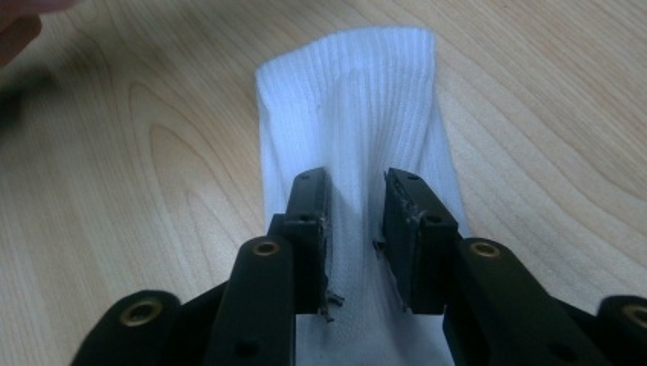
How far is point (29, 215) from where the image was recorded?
0.14m

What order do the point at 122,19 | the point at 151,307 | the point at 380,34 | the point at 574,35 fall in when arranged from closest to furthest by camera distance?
the point at 151,307
the point at 380,34
the point at 574,35
the point at 122,19

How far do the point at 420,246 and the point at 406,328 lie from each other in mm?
31

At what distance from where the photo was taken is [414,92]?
0.11 m

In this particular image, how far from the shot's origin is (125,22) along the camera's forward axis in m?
0.17

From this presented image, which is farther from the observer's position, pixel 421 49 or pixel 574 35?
pixel 574 35

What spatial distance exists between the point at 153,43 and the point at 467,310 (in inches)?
7.04

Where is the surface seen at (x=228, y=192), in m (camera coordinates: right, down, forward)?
(-0.038, 0.004, 0.134)

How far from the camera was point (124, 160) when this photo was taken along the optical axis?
146 mm

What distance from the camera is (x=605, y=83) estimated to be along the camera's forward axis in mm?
124

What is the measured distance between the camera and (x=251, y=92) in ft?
0.48

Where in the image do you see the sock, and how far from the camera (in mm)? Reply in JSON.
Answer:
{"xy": [351, 84], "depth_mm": 102}

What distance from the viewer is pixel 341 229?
0.297 ft

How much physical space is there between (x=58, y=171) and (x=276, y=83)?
0.11 m

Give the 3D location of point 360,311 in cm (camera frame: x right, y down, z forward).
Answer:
(1.0, 3.5, 8.9)

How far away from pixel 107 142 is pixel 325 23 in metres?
0.11

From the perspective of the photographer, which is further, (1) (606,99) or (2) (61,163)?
(2) (61,163)

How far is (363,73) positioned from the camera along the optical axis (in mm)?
103
